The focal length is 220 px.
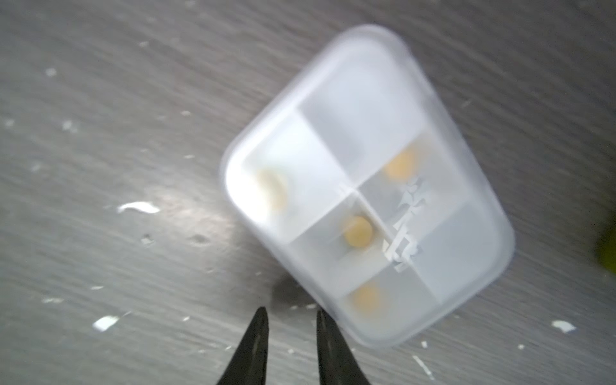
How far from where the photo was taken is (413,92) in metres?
0.080

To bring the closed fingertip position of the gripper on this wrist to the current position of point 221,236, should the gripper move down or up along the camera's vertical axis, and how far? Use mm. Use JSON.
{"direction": "up", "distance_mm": 33}

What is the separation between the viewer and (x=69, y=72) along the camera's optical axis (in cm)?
7.7

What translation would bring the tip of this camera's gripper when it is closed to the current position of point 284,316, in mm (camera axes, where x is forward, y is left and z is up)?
(9, 8, -5)

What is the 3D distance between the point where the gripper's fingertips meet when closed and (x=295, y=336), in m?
0.020

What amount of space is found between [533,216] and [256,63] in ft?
0.421

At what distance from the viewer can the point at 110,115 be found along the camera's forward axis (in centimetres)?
8.1

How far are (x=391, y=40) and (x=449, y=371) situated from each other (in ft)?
0.490

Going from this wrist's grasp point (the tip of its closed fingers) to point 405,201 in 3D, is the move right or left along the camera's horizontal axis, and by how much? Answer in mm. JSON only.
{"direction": "right", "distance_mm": 44}

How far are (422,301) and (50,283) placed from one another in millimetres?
173

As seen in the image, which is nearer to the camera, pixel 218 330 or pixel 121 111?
pixel 121 111

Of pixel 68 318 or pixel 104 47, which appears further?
pixel 68 318

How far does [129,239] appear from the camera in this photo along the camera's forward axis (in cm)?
9.3

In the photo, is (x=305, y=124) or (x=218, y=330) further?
(x=218, y=330)

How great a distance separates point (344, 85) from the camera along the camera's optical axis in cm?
7.8

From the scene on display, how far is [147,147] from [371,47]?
90mm

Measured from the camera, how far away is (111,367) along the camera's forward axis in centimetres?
11.1

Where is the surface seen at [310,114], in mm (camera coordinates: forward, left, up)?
(81, -4, 28)

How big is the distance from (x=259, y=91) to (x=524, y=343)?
0.555 feet

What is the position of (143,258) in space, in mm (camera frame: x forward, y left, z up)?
(96, 69, -27)

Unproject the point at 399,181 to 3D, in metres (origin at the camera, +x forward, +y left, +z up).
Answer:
(0.088, -0.041, 0.005)

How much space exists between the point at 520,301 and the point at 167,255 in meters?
0.166

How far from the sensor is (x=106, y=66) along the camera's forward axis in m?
0.077

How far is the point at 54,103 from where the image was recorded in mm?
80

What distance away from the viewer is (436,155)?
86mm
